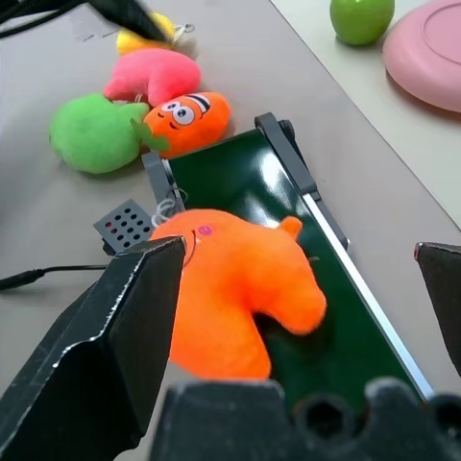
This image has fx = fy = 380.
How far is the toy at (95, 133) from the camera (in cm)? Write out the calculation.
True size ≈ 7.5 cm
Endpoints: (88, 172), (103, 98)
Apparent size = √((103 - 88)² + (172 - 98)²) = 76 px
Distance = focal length × true size / apparent size = 380 × 7.5 / 76 = 37.5 cm
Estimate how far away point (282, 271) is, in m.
0.200
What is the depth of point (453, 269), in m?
0.084
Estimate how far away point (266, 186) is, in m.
0.276
